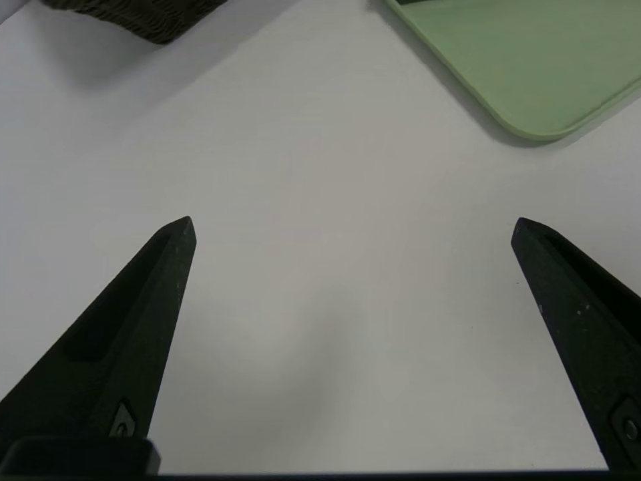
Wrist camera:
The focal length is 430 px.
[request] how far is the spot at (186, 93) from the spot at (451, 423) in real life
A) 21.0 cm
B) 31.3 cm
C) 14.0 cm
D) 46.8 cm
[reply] B) 31.3 cm
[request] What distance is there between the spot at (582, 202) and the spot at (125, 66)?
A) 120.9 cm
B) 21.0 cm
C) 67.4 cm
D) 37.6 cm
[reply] D) 37.6 cm
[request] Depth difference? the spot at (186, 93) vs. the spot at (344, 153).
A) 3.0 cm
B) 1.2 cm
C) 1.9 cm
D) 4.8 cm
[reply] D) 4.8 cm
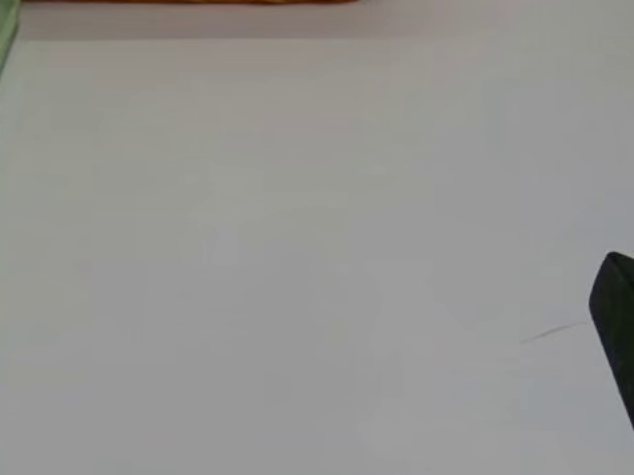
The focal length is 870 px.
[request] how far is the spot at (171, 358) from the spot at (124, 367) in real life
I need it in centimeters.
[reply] 1.5 cm
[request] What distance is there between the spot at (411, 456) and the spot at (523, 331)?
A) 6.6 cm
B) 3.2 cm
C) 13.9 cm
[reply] A) 6.6 cm
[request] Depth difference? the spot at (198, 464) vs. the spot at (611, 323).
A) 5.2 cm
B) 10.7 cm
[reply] B) 10.7 cm
